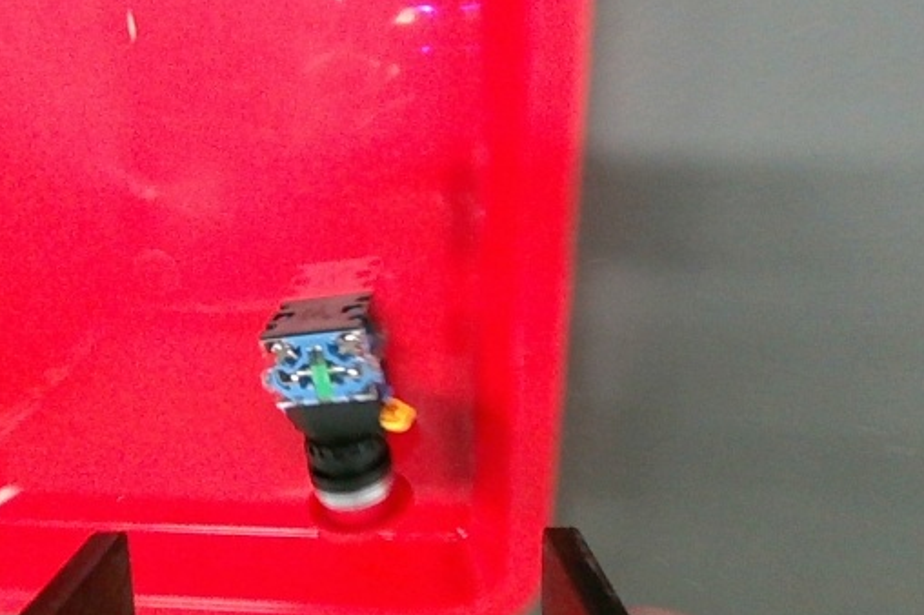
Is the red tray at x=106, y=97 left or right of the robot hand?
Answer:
Left.
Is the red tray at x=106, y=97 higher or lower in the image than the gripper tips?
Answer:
Higher.
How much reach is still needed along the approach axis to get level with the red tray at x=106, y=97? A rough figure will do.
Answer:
0.06 meters.
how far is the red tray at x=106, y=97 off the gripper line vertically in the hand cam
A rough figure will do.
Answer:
Up by 0.12 meters.
